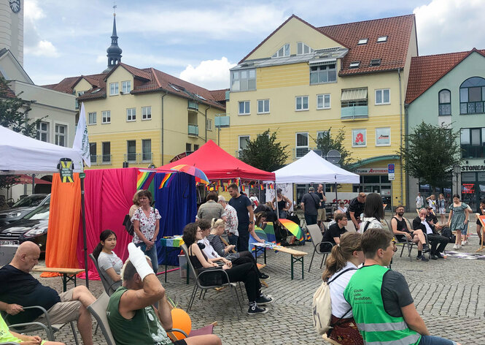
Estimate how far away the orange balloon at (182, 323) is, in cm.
469.9
